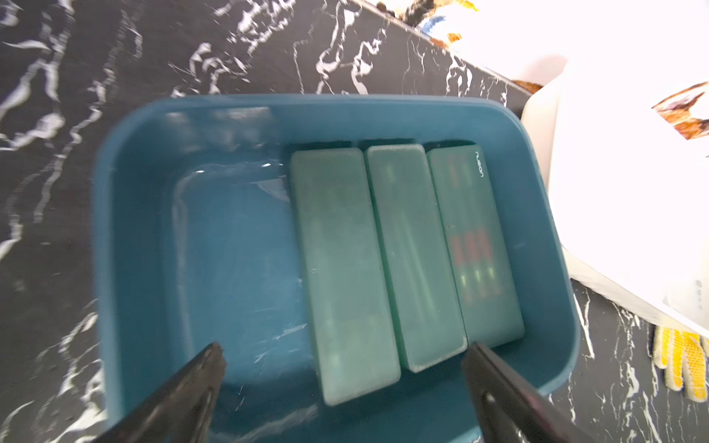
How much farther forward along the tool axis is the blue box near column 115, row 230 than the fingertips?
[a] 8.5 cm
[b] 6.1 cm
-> b
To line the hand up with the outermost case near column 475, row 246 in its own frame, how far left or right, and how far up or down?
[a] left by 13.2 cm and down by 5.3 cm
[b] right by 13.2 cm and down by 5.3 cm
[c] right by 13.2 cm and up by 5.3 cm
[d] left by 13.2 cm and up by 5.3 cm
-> b
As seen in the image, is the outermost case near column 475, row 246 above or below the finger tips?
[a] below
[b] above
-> b
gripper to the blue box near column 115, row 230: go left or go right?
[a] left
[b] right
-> a
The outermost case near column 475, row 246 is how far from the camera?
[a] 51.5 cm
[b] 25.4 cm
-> b
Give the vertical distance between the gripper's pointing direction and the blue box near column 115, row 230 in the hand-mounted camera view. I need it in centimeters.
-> up by 1.7 cm
